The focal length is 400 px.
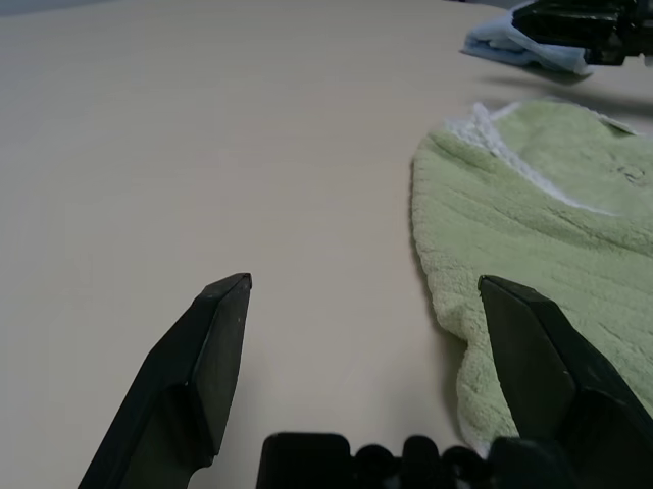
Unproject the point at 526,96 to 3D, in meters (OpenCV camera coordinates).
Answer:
(0.220, -0.168, 0.436)

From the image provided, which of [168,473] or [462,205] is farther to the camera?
[462,205]

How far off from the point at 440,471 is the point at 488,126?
27.3 cm

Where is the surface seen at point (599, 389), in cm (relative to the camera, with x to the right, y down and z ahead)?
(4.8, 2.5, 7.0)

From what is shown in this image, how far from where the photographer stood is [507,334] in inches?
3.97

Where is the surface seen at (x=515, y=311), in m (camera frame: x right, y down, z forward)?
(0.046, 0.015, 0.097)

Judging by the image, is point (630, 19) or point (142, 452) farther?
point (630, 19)

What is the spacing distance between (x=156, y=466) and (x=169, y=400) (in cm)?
1.1

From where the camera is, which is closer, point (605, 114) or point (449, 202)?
point (449, 202)

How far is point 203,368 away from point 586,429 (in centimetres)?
7.3

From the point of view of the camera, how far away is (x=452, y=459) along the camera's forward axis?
2.42 inches

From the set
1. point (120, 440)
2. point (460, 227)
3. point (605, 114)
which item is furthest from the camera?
point (605, 114)

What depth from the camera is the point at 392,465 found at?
6.0 cm

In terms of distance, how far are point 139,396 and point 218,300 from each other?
0.103 ft

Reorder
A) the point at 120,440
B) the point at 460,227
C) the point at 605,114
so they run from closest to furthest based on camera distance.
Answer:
the point at 120,440 < the point at 460,227 < the point at 605,114

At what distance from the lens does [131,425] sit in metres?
0.065

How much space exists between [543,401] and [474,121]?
25.4 cm

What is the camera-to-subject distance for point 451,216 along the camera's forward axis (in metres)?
0.254

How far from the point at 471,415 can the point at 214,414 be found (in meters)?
0.116

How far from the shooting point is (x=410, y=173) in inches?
12.56

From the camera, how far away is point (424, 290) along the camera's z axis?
23.1cm

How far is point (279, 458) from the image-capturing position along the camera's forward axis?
59 mm

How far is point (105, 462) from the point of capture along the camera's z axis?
0.061m
